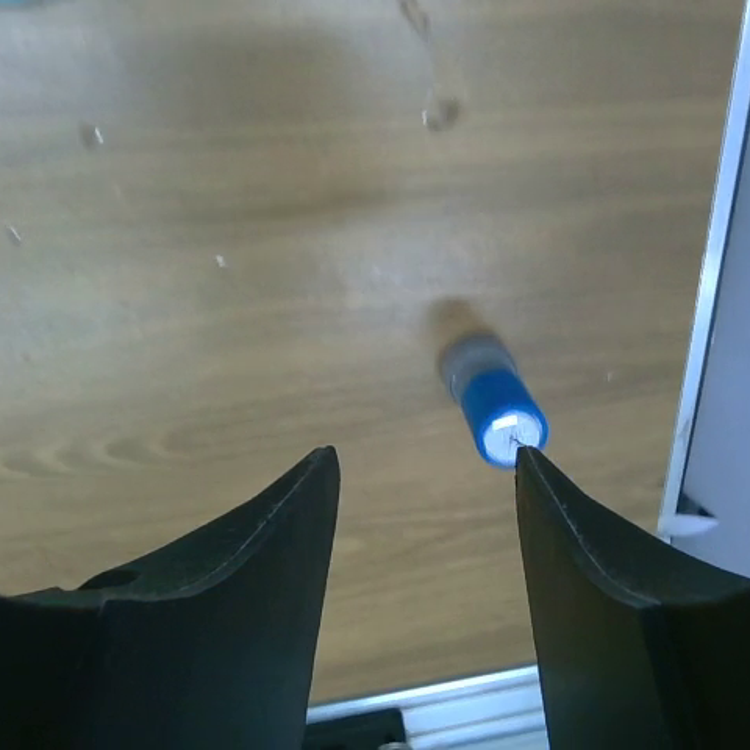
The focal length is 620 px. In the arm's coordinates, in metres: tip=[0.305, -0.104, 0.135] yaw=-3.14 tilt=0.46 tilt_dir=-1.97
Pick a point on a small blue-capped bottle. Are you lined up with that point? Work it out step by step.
Small blue-capped bottle: pixel (505, 421)
Spot straight below the gripper: (378, 299)
Error right in the picture ≈ 0.039 m
Error up in the picture ≈ -0.027 m
Picture right, in the arm's axes = (cos(yaw), sin(yaw)) = (cos(-3.14), sin(-3.14)) = (-1.000, -0.002)
Picture up, in the arm's axes = (-sin(yaw), cos(yaw)) = (0.002, -1.000)
Move = error right × picture right + error up × picture up = 0.039 × (-1.000, -0.002) + (-0.027) × (0.002, -1.000) = (-0.039, 0.027) m
Goal = tip + move = (0.305, -0.104) + (-0.039, 0.027) = (0.266, -0.077) m
Distance to move = √((-0.039)² + 0.027²) = 0.047 m
Lined up (within 0.02 m)? 0.047 ≥ 0.02, so no
